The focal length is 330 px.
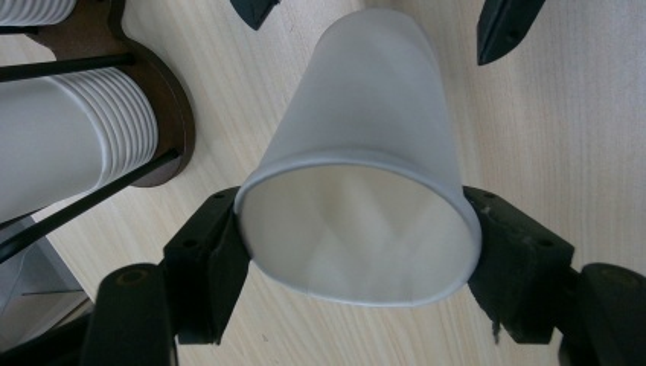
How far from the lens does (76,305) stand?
4.610ft

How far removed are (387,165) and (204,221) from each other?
4.5 centimetres

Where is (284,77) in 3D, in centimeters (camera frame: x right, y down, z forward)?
(-2.3, -6.3, 19.6)

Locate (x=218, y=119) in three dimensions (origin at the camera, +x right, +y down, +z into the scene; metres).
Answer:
(-0.070, -0.043, 0.221)

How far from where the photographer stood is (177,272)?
67 mm

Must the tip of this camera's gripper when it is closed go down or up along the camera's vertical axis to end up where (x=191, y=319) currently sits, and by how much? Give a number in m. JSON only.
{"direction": "down", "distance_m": 0.022}

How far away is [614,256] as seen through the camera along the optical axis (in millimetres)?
188

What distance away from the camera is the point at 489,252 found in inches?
2.91

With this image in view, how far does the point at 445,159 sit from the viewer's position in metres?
0.071

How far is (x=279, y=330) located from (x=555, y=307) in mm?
272

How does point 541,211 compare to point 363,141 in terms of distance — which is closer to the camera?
point 363,141

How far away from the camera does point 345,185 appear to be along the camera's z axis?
110mm

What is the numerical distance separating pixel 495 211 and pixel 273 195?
0.056 m

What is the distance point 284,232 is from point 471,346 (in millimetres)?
220

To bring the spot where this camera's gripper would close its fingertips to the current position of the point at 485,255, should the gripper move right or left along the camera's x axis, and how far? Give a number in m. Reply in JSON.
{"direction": "right", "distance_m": 0.028}

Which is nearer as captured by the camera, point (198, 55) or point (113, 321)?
point (113, 321)

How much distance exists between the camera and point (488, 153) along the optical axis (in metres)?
0.182

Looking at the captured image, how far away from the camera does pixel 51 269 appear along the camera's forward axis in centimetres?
146.9

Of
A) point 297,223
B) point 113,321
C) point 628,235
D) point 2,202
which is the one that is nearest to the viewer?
point 113,321

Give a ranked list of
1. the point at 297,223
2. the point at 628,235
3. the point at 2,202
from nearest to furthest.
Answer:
the point at 297,223 < the point at 2,202 < the point at 628,235

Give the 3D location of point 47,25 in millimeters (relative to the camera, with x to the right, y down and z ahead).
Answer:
(-174, -100, 208)

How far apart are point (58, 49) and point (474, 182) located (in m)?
0.277

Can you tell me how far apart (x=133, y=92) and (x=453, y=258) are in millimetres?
210

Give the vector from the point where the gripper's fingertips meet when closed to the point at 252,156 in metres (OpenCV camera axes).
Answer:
(-0.058, -0.026, 0.113)

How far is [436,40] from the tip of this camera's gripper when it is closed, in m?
0.107

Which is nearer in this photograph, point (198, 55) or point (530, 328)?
point (530, 328)

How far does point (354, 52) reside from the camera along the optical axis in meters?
0.089
